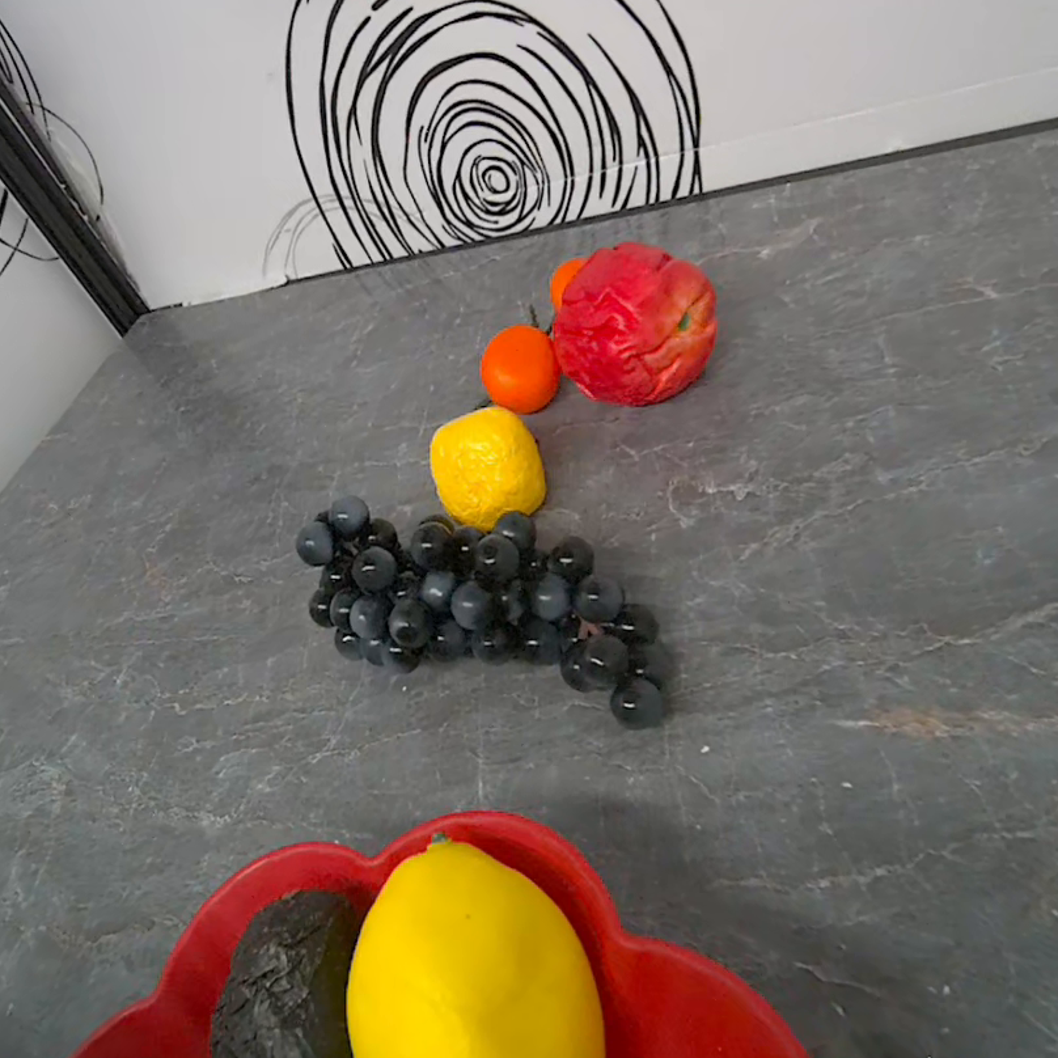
The red apple at pixel 639,299 is approximately seventy-three millimetres in width.
The red apple at pixel 639,299 has a depth from the camera of three hundred ninety-six millimetres.
The z-distance from the camera to the lemon at pixel 474,997 is two hundred twenty-four millimetres.
